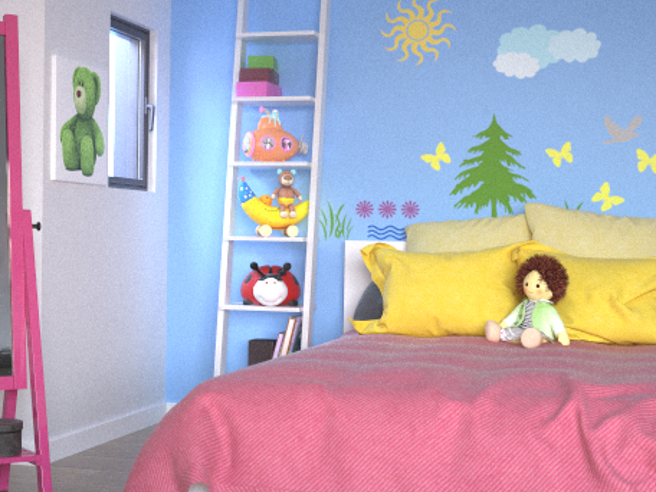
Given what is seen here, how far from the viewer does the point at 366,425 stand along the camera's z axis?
10.5 ft

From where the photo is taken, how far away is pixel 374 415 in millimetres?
3210

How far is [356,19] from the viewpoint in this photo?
5.38 m

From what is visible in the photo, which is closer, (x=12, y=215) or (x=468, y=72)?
(x=12, y=215)

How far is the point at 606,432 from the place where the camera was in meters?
3.04

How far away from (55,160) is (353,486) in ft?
6.26

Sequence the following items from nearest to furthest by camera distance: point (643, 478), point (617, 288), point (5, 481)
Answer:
point (643, 478)
point (5, 481)
point (617, 288)

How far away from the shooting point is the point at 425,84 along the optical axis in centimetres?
531

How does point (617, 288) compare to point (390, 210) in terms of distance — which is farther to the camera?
point (390, 210)

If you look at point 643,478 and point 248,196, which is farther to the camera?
point 248,196

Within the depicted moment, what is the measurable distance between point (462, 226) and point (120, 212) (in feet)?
4.47

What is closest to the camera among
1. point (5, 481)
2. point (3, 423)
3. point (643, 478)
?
point (643, 478)

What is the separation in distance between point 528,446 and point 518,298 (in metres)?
1.67

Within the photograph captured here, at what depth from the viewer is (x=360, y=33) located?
17.6 ft

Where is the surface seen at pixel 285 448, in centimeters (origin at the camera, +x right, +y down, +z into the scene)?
(-11, 51, 320)

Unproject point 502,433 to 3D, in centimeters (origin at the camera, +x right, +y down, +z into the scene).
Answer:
(42, 46, 311)

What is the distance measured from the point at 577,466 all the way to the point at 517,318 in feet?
4.82

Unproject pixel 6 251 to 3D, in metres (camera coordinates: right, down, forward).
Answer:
(-0.97, 0.02, 3.80)

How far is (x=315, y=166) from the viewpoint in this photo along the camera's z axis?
5224 mm

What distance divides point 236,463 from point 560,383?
0.85 metres

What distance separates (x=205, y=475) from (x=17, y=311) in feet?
3.26

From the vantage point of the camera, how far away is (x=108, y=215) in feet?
16.3

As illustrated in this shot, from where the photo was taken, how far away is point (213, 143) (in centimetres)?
554
